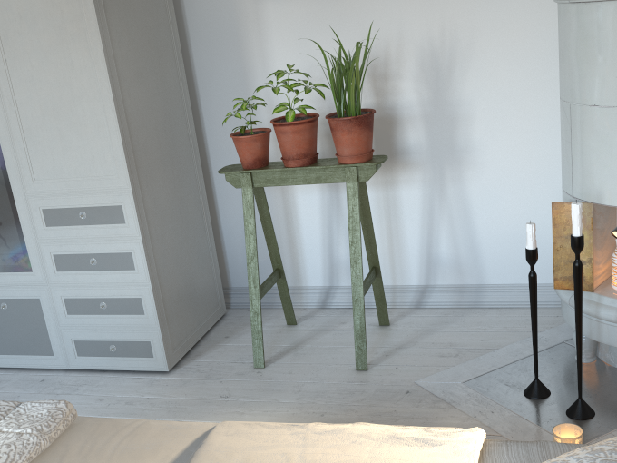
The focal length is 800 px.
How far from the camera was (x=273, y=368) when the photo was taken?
3.19 meters

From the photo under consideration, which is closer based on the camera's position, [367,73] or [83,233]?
[83,233]

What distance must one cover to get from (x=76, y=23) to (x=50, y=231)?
32.6 inches

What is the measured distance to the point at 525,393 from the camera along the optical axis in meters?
2.73

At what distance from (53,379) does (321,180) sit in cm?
141

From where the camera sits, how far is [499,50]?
3215 millimetres

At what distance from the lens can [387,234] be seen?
3.59 m

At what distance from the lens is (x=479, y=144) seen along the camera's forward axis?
335 centimetres

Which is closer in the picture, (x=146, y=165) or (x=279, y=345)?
(x=146, y=165)

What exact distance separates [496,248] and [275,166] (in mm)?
1051

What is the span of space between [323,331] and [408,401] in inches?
29.5

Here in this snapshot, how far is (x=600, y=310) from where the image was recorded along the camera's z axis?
2660 millimetres

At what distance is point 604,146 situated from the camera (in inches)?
99.6

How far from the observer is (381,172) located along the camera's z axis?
351 centimetres

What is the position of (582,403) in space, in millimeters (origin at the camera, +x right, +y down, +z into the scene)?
(878, 551, 2552)

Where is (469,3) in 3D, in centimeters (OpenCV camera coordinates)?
(63, -89, 319)

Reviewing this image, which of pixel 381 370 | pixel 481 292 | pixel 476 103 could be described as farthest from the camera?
pixel 481 292

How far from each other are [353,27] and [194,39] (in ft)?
2.36

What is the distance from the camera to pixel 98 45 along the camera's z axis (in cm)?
290

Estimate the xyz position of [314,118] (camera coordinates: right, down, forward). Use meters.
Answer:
(0.02, -0.42, 3.01)

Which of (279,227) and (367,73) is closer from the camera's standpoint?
(367,73)

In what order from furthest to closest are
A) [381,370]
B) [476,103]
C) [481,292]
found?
[481,292] > [476,103] > [381,370]

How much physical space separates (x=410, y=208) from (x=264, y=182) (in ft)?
2.41
